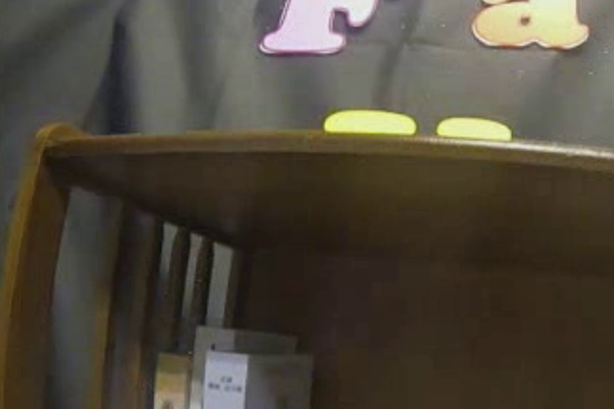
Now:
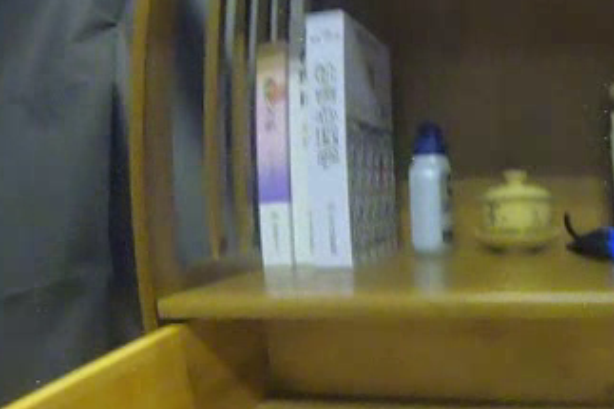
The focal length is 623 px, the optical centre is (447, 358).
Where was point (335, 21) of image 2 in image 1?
[237, 366]
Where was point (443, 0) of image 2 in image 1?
[386, 282]
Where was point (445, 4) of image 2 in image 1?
[387, 287]
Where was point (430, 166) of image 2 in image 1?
out of view
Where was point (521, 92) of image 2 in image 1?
[454, 406]
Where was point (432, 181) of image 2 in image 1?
out of view
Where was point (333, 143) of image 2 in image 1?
out of view
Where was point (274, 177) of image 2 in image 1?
out of view
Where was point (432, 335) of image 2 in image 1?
out of view
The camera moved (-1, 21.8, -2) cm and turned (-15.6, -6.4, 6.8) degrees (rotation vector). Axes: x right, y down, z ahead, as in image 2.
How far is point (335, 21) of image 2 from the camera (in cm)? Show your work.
In image 1: (237, 366)
Lens distortion: too large to triangulate
Depth by eye ≈ 43.3 cm
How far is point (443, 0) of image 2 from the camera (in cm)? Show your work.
In image 1: (386, 282)
Lens distortion: too large to triangulate
Depth by eye ≈ 60.1 cm
